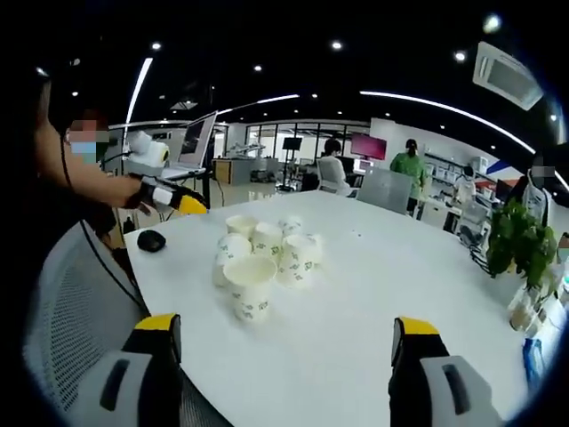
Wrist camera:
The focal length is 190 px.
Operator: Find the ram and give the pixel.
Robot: I can't tell, because I don't see any ram.
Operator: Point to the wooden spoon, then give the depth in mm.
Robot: I can't tell, because I don't see any wooden spoon.
Operator: For this image, determine the depth of the surface at (327,148). Report lengths in mm.
Robot: Close to 2270 millimeters.
